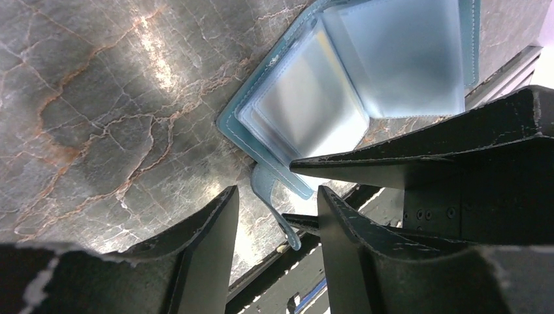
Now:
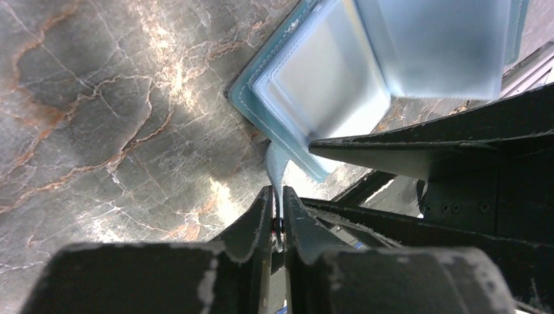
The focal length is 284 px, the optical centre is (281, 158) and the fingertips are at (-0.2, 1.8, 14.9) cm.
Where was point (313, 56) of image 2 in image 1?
[291, 85]
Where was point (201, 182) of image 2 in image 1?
[200, 203]
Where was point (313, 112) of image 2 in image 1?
[293, 135]
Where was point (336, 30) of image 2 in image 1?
[312, 61]
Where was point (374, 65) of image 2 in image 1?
[350, 88]
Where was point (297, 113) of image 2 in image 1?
[279, 136]
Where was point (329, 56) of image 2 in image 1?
[307, 83]
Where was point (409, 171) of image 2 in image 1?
[386, 183]
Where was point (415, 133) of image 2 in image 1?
[382, 150]
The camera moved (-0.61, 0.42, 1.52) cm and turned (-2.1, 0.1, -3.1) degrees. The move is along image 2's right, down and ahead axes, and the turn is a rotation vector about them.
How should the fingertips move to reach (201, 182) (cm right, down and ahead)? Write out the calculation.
Same point in image 1: (200, 203)
Lens distortion: small
Without the rotation = (200, 203) rotated by (2.1, -0.1, 3.1) degrees = (198, 188)
Shift in y = 188 - 182 = 6 px, too small to triangulate
Estimated depth ≈ 14.3 cm
Right of the camera = (x - centre x) * depth / focal length = (201 - 281) * 14.3 / 284 = -4.0 cm
Down from the camera = (y - centre y) * depth / focal length = (182 - 158) * 14.3 / 284 = 1.2 cm
From the fingertips = (right, down, depth) - fingertips = (-4.0, 1.2, 14.3) - (-0.2, 1.8, 14.9) = (-3.8, -0.6, -0.6) cm
Between the fingers? maybe
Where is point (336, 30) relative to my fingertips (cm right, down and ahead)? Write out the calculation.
Same point in image 1: (312, 61)
Lens distortion: small
Without the rotation = (312, 61) rotated by (2.1, -0.1, 3.1) degrees = (317, 51)
Shift in y = 51 - 30 = 21 px
Pixels from centre = 51 - 158 = -107 px
Depth = (focal length * move down - pixels from centre * move ahead) / shift = (284 * 0.42 - (-107) * 1.52) / 21 = (119.28 - (-162.64)) / 21 = 281.92 / 21 = 13.4 cm
Right of the camera = (x - centre x) * depth / focal length = (336 - 281) * 13.4 / 284 = 2.6 cm
Down from the camera = (y - centre y) * depth / focal length = (30 - 158) * 13.4 / 284 = -6.0 cm
From the fingertips = (right, down, depth) - fingertips = (2.6, -6.0, 13.4) - (-0.2, 1.8, 14.9) = (2.8, -7.8, -1.5) cm
Between the fingers? no
